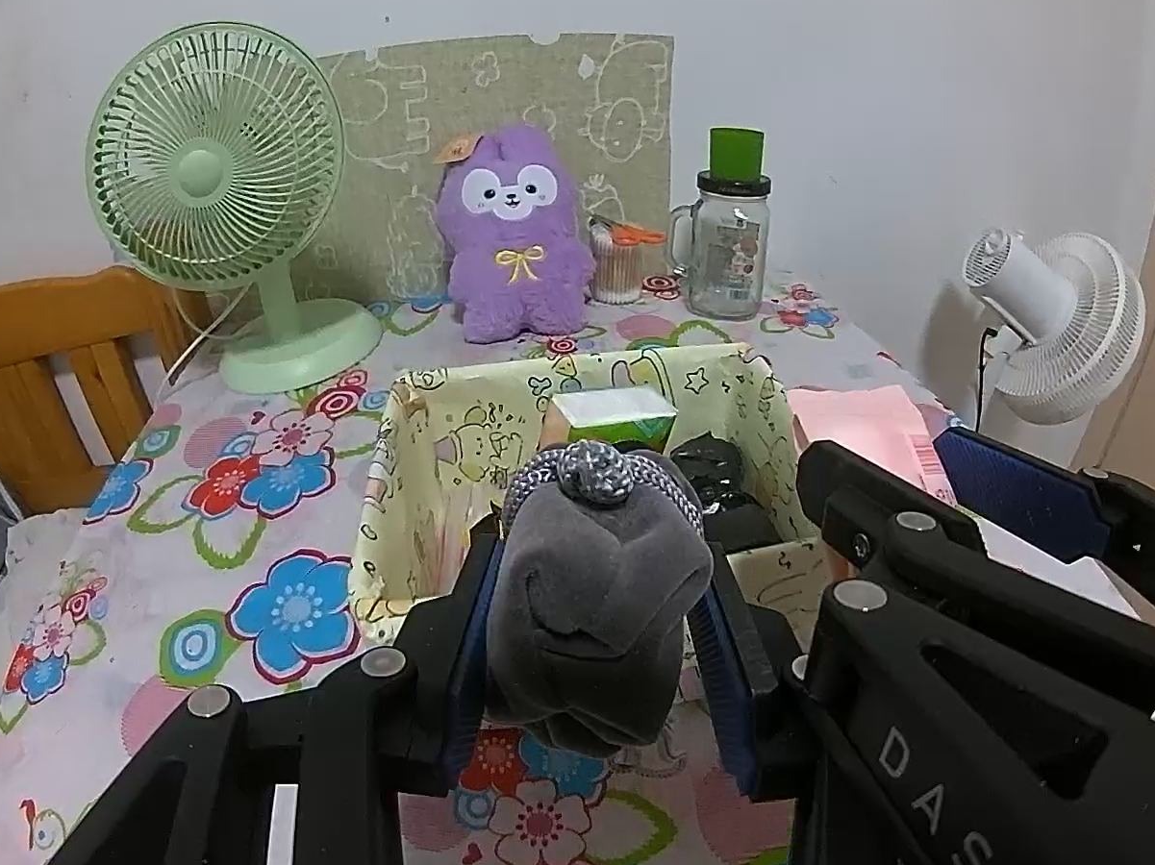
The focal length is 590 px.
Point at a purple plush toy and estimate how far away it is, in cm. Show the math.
Position in the image: (519, 272)
Opposite edges: (451, 245), (575, 223)
Size in the image = √((575 - 451)² + (245 - 223)²) = 126 px
Physical size ≈ 11.9 cm
Depth = focal length × physical size / size in the image = 590 × 11.9 / 126 = 55.7 cm
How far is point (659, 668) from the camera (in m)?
0.082
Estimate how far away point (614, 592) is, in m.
0.078
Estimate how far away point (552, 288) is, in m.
0.535
